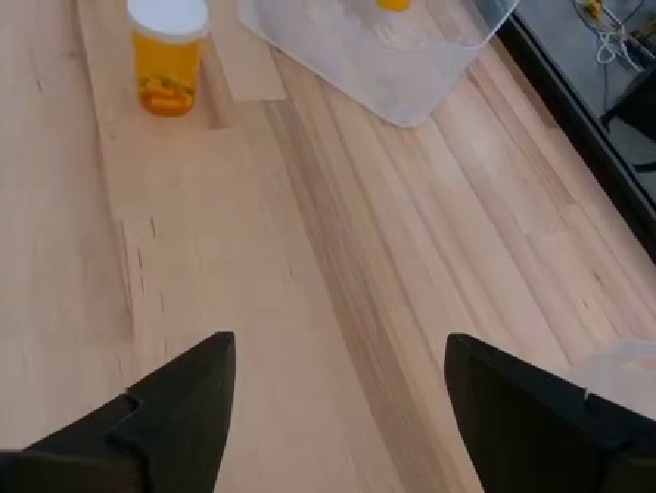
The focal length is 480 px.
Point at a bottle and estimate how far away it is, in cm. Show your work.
Position in the image: (162, 76)
Edges: (134, 58), (199, 58)
Apparent size = 199 - 134 = 65 px
Actual size: about 3.9 cm
Distance from the camera = focal length * actual size / apparent size = 480 * 3.9 / 65 = 28.8 cm
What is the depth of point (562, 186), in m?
0.39
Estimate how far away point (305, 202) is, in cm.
31.3
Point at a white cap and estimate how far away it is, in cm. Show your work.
Position in the image: (182, 27)
Edges: (131, 22), (208, 22)
Apparent size = 208 - 131 = 77 px
Actual size: about 4.2 cm
Distance from the camera = focal length * actual size / apparent size = 480 * 4.2 / 77 = 26.2 cm
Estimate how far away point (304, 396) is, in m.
0.25
